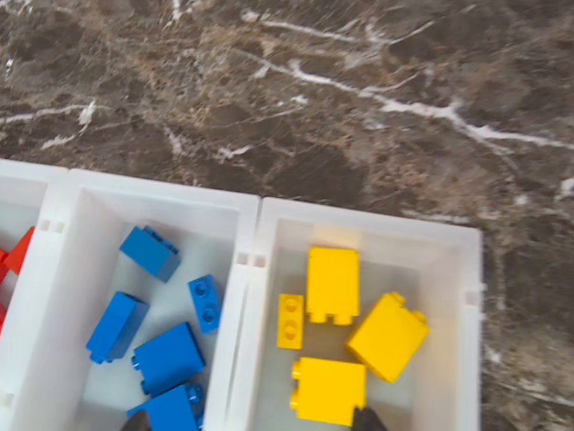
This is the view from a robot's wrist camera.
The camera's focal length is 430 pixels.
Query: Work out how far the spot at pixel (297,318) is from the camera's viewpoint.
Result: 11.2 in.
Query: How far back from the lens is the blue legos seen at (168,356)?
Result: 11.1 in.
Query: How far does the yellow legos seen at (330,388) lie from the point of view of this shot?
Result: 10.3 in.
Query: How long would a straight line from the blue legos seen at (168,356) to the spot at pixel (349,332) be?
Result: 4.8 in.
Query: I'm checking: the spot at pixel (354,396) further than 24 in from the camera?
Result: No.
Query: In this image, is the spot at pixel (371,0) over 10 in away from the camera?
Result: Yes.
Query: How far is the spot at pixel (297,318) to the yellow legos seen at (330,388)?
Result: 1.7 in.
